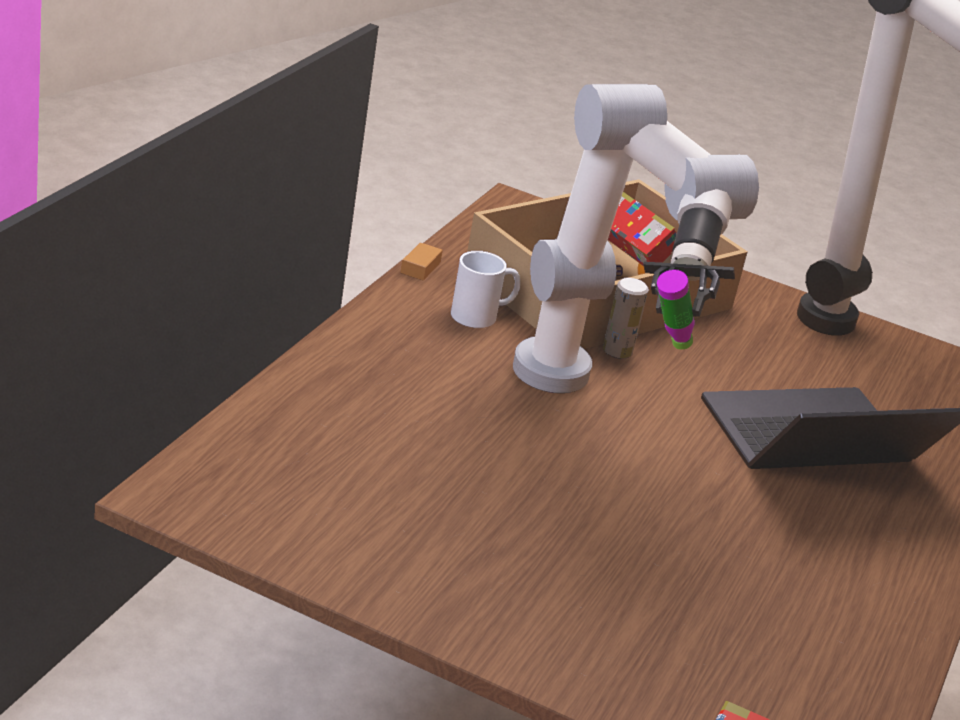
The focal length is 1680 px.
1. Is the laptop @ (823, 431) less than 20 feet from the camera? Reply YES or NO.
YES.
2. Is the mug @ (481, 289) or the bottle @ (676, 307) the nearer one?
The bottle is closer.
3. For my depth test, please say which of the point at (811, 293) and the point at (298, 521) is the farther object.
The point at (811, 293) is farther.
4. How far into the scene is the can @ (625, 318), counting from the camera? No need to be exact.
Depth: 9 feet.
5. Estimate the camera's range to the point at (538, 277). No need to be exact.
9 feet or so.
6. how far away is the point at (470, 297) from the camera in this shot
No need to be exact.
9 feet from the camera.
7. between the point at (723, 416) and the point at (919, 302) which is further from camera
The point at (919, 302) is further away.
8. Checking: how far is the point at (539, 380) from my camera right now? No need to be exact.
I'd estimate 9 feet.
